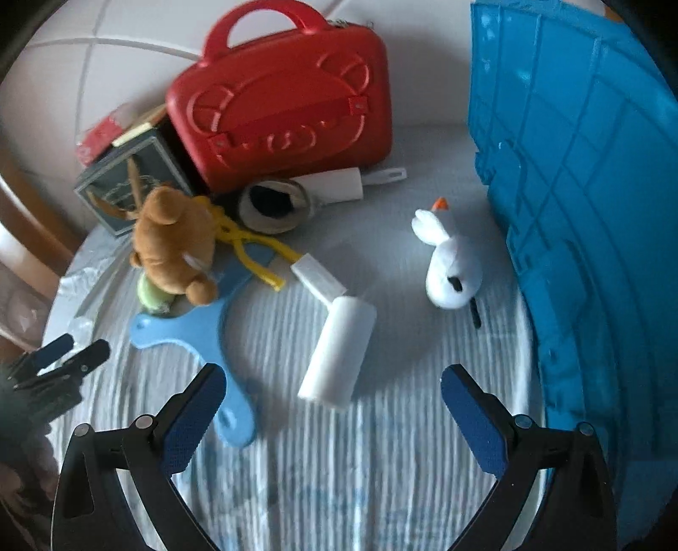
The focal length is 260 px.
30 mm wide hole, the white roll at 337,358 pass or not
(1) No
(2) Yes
(1)
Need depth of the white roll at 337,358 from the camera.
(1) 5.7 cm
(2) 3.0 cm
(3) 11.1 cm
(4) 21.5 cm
(4)
